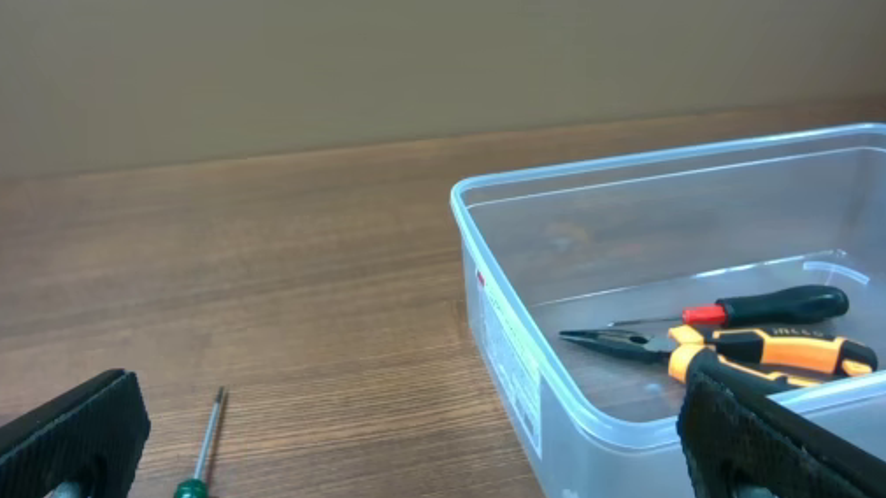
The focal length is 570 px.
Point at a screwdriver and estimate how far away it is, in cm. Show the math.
Pixel: (799, 305)
Endpoints: (615, 326), (848, 300)
Size in the image = sqrt((848 - 615)^2 + (326 - 300)^2) = 234 px
Actual size ≈ 13.8 cm
Distance from the camera = focal length * actual size / size in the image = 570 * 13.8 / 234 = 33.6 cm
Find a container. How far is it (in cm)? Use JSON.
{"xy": [639, 235], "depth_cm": 37.3}
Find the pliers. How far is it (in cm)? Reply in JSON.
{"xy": [690, 346], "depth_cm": 31.2}
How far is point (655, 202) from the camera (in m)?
0.363
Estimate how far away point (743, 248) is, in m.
0.396
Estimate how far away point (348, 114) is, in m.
0.607
